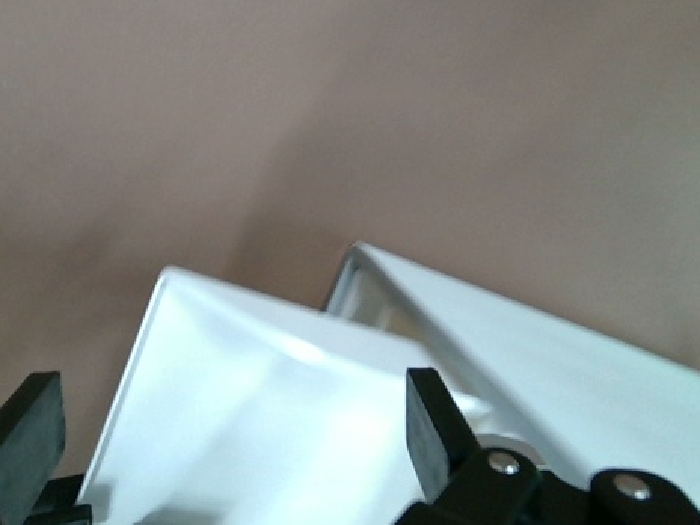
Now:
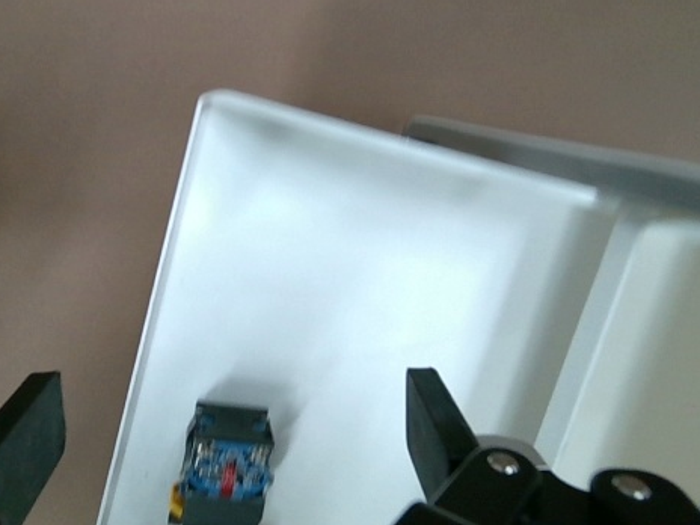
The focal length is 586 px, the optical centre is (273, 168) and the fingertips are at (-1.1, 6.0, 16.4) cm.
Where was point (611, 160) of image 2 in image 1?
[489, 366]
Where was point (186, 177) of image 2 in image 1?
[143, 336]
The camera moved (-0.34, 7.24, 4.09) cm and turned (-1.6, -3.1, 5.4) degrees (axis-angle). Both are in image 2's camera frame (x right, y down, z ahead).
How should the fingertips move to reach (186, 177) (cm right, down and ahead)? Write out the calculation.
In image 1: (143, 336)
Lens distortion: small
Corrected for the turn = (143, 336) rotated by (1.6, 3.1, -5.4) degrees = (192, 327)
Shift in y = 327 − 177 = 150 px
Pixels from centre = 327 − 168 = 159 px
Depth = (focal length × move down − pixels from centre × move ahead) / shift = (586 × 7.24 − 159 × 4.09) / 150 = (4242.64 − 650.31) / 150 = 3592.33 / 150 = 23.9 cm
Right of the camera = (x − centre x) × depth / focal length = (186 − 273) × 23.9 / 586 = -3.5 cm
Down from the camera = (y − centre y) × depth / focal length = (177 − 168) × 23.9 / 586 = 0.4 cm
Offset = (right, down, depth) − fingertips = (-3.5, 0.4, 23.9) − (-1.1, 6.0, 16.4) = (-2.4, -5.6, 7.5) cm
If I closed now, would that point be between the fingertips? no
